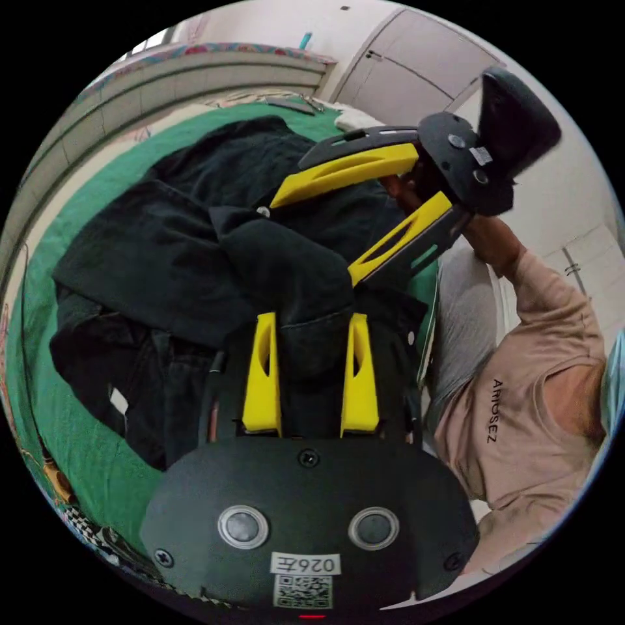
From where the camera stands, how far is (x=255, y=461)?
0.143 ft

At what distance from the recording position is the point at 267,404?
0.067 meters

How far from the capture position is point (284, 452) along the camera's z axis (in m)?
0.047

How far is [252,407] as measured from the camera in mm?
66

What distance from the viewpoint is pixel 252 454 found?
1.78 inches

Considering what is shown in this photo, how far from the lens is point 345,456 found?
4.6 cm

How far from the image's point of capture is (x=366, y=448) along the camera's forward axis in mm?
47

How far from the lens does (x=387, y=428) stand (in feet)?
0.197
